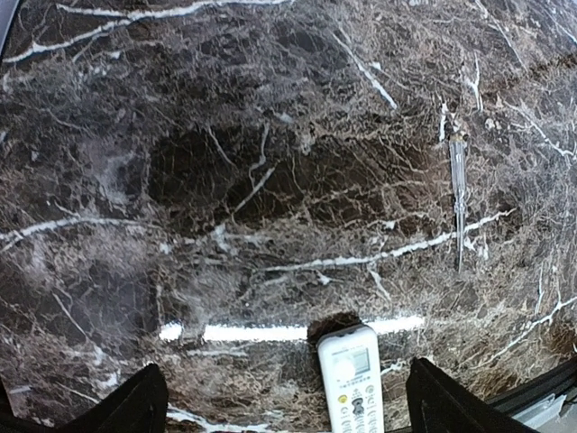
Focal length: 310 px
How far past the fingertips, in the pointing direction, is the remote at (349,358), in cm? Around 9.6 cm
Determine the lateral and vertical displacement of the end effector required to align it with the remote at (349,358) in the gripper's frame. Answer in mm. Right by 50 mm, down by 104 mm
